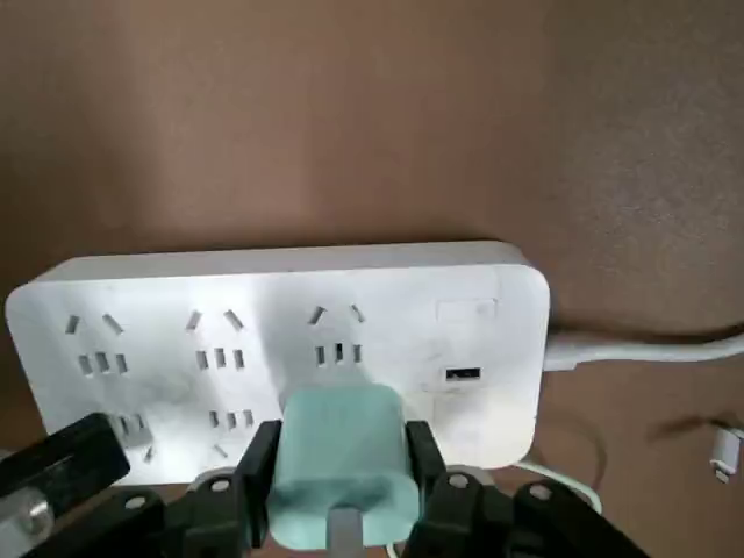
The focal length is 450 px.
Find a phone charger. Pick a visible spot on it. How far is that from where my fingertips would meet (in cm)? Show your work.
Where the fingertips would meet: pixel (348, 438), depth ≈ 15.6 cm
Phone charger: pixel (343, 448), depth ≈ 13.0 cm
Forward = object depth − fingertip depth = 13.0 − 15.6 = -2.6 cm
Right of the fingertips ≈ 0.0 cm
Down from the fingertips ≈ -0.6 cm
Distance = √(forward² + right² + down²) = √((-2.6)² + 0.0² + (-0.6)²) = 2.7 cm
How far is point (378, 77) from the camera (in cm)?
15.0
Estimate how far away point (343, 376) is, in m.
0.16
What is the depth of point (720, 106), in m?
0.16
